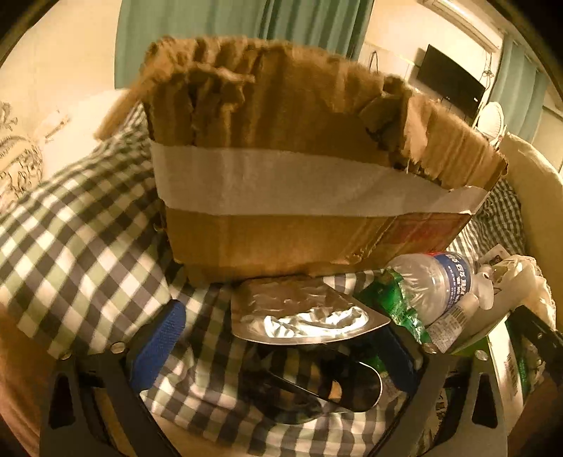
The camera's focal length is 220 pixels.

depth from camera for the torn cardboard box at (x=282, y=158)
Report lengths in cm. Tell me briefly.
Depth: 6.5 cm.
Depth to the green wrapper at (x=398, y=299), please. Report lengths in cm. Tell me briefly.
Roughly 11.9 cm from the viewpoint.
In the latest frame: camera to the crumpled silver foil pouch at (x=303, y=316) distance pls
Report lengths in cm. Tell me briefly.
9.2 cm, roughly.
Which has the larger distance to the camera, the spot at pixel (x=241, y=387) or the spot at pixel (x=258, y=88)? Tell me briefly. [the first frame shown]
The spot at pixel (x=241, y=387).
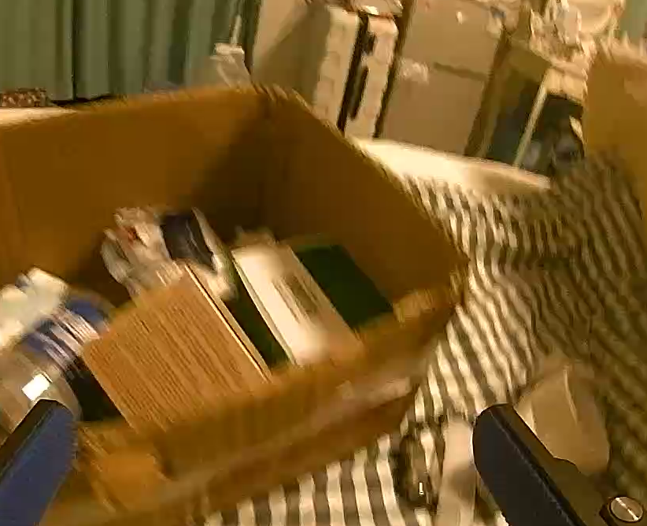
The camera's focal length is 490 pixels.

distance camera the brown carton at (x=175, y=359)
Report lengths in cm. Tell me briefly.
Approximately 22.4 cm.
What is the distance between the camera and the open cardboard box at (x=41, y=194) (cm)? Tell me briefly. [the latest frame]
Estimated at 28.6 cm.
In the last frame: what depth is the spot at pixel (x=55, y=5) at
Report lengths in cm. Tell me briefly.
Maybe 162.3 cm.
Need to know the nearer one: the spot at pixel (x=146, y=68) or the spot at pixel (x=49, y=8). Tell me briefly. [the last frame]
The spot at pixel (x=49, y=8), I think.
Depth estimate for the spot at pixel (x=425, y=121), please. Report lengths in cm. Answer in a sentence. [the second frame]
The spot at pixel (x=425, y=121) sits about 184.4 cm away.
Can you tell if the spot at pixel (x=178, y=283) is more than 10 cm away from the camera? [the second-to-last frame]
yes
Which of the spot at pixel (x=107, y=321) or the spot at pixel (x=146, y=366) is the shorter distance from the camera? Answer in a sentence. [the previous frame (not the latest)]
It looks like the spot at pixel (x=146, y=366) is nearer.
